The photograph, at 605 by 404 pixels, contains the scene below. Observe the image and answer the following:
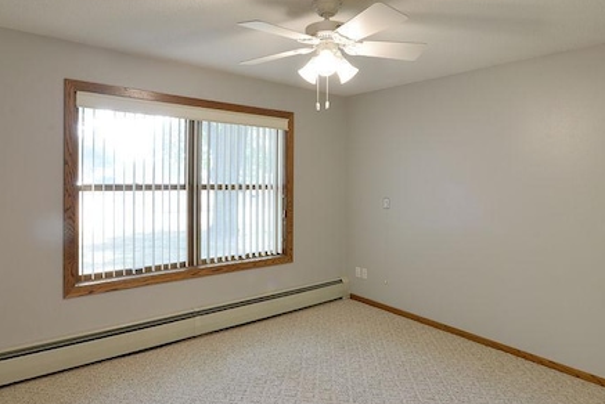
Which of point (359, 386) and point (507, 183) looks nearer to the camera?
point (359, 386)

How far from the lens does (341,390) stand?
2.91 metres

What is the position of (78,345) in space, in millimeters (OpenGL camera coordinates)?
(-1662, -1054, -3150)

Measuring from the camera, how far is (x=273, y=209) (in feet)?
14.7

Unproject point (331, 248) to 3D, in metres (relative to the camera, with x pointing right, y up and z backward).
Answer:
(0.35, -0.54, -4.97)

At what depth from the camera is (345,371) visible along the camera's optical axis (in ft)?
10.5

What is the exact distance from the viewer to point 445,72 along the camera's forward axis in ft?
12.5

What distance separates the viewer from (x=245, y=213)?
4255 millimetres

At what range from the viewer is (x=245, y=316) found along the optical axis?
13.5ft

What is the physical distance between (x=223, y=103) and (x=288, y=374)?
95.5 inches

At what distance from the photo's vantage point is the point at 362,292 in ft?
16.3

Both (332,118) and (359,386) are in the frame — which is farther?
(332,118)

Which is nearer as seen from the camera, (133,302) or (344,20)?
(344,20)

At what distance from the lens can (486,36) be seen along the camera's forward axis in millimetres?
2831

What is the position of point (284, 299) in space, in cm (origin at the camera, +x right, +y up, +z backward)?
(-19, -101, -443)

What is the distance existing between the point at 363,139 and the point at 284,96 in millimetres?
1077

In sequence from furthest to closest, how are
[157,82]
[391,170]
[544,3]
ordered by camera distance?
1. [391,170]
2. [157,82]
3. [544,3]

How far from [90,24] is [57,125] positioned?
32.0 inches

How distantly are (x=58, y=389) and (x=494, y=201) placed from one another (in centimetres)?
364

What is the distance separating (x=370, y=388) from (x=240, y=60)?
2731 mm

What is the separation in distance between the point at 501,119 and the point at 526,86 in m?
0.33

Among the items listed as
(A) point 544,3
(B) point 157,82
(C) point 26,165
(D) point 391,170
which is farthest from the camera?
(D) point 391,170

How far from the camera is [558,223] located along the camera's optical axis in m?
3.28
